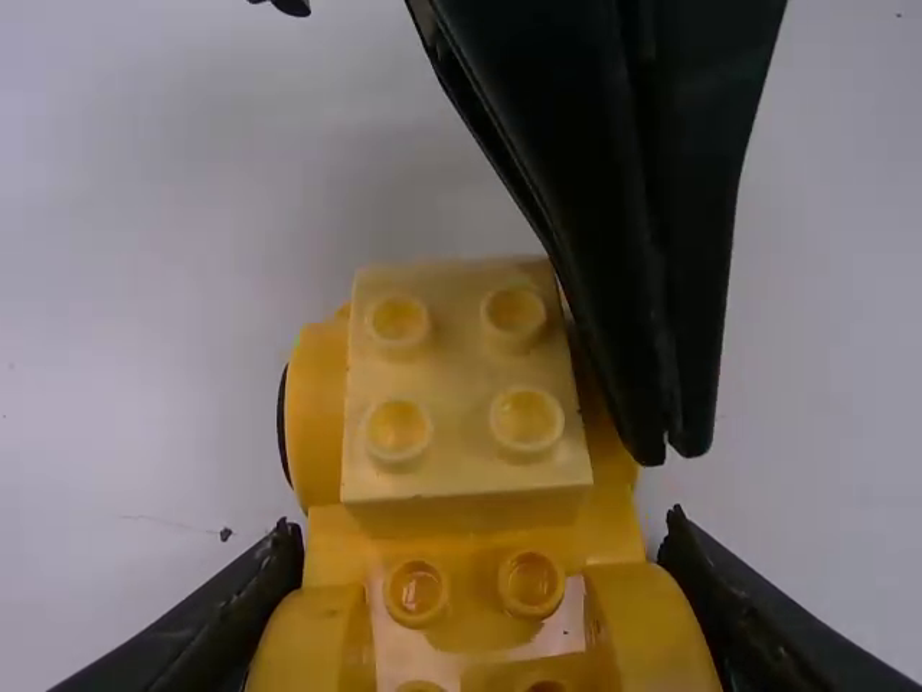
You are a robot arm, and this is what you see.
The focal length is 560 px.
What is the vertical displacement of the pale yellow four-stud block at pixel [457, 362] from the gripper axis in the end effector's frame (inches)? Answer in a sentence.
Move 1.4in up.
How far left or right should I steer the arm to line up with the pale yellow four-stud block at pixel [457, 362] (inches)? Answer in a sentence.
It's 0.1in to the left.
